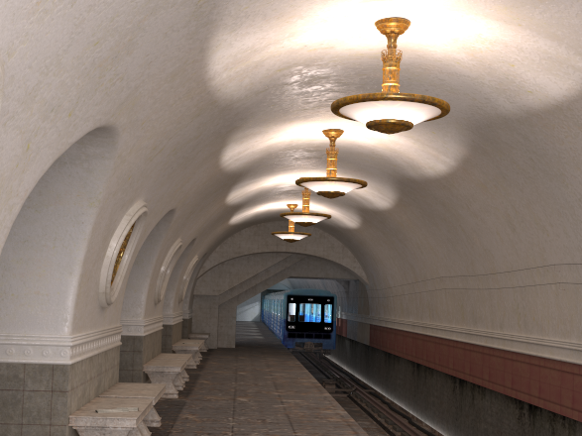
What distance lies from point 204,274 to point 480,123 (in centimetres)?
1825

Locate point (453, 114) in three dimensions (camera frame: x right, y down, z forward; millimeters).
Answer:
(1854, -1178, 10100)

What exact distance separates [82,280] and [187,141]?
6.81 ft

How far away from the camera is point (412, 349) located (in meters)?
20.5

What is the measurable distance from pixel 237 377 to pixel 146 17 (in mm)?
13474

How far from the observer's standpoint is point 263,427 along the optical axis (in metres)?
11.0

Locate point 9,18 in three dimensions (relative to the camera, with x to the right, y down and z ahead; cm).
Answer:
(-120, -85, 380)

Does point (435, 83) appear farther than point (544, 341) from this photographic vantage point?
No

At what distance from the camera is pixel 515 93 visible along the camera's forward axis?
28.2 ft

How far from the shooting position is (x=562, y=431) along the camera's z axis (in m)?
11.2

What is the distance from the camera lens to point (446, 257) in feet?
52.9

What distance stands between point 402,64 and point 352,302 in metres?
23.5

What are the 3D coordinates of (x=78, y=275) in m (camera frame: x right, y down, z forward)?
(-1.91, 0.52, 7.87)

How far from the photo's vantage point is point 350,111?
7.40 metres

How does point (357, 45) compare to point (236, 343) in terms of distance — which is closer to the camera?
point (357, 45)

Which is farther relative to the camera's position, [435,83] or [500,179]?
[500,179]

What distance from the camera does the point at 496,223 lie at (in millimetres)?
12463

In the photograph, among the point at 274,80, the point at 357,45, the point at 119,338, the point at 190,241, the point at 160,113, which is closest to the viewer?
the point at 160,113

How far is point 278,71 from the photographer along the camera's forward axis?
8.62m

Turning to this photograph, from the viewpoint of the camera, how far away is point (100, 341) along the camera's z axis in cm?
952

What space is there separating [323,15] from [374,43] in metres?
1.11

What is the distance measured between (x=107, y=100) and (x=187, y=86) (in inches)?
60.7

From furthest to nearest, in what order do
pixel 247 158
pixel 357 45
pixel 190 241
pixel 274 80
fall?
pixel 190 241
pixel 247 158
pixel 274 80
pixel 357 45
